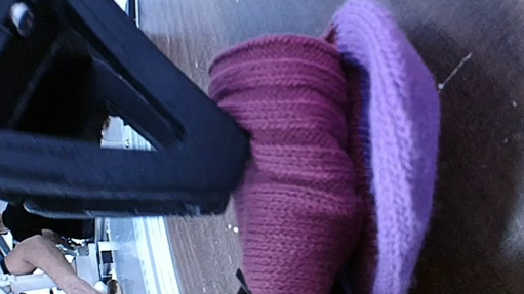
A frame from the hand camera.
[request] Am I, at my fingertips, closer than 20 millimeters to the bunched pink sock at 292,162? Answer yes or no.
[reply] no
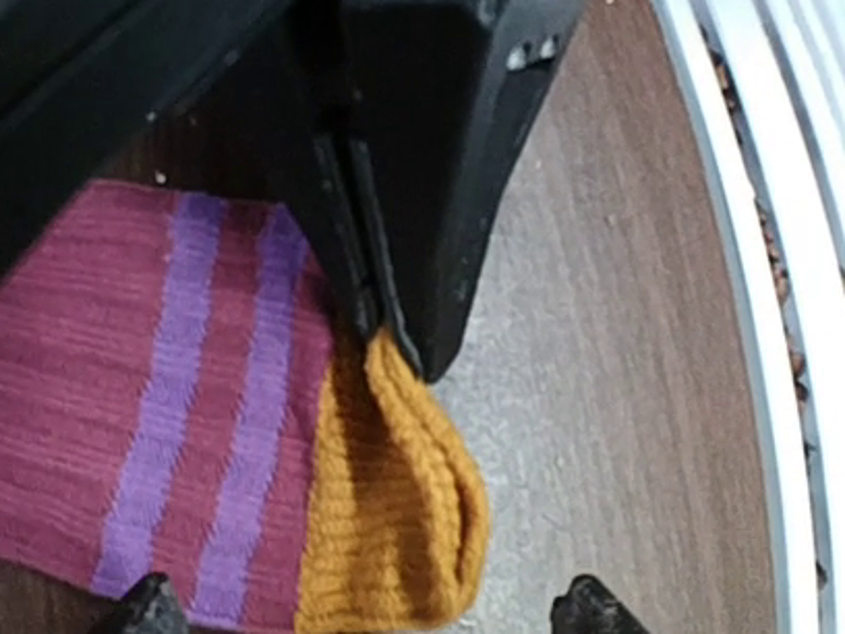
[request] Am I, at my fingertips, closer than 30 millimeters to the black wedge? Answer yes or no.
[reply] no
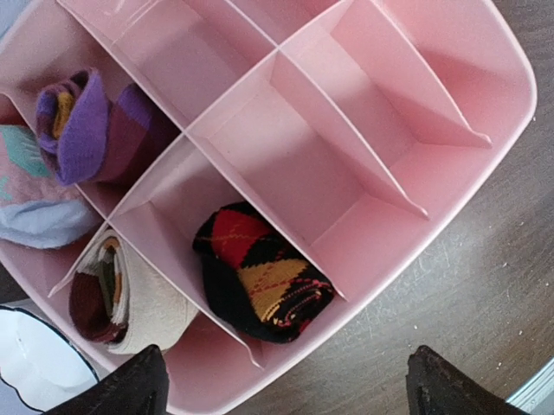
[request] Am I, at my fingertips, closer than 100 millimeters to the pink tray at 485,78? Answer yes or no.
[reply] no
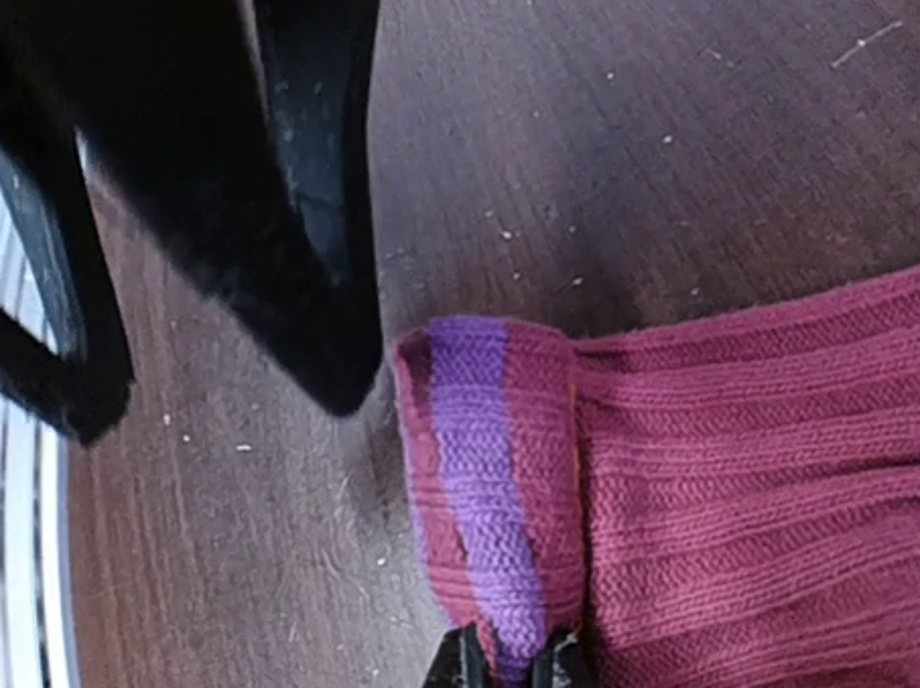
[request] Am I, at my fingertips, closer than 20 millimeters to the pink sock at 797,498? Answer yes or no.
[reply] no
